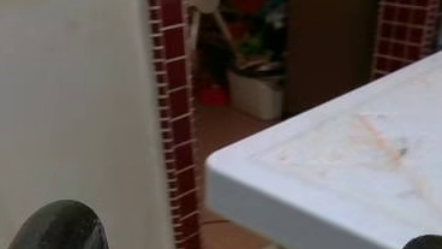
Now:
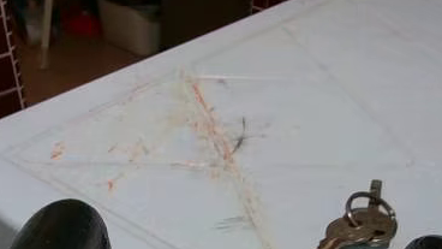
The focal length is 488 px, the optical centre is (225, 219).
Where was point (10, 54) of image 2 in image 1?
[190, 114]
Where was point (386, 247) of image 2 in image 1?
out of view
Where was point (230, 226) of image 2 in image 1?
[406, 196]
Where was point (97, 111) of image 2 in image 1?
[300, 135]
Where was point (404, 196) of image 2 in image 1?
out of view
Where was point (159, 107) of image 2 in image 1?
[340, 132]
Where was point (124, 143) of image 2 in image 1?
[323, 153]
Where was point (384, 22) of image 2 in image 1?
out of view
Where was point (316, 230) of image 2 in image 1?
out of view
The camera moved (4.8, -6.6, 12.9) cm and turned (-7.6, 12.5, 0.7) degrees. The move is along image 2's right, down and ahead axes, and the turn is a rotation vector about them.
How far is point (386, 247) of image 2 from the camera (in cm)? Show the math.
Match in image 1: out of view, so can't triangulate
Estimated depth ≈ 21.8 cm
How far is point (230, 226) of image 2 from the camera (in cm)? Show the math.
Match in image 1: (406, 196)
Lens distortion: small
Without the rotation = (406, 196) rotated by (7.6, -12.5, -0.7) degrees = (293, 132)
Disparity in y = 132 - 226 = -94 px
Pixels from centre = 132 - 219 = -87 px
Depth = (focal length · move down - pixels from centre · move ahead) / disparity = (488 · (-6.6) - (-87) · 12.9) / (-94) = (-3220.8 - (-1122.3)) / (-94) = -2098.5 / (-94) = 22.3 cm
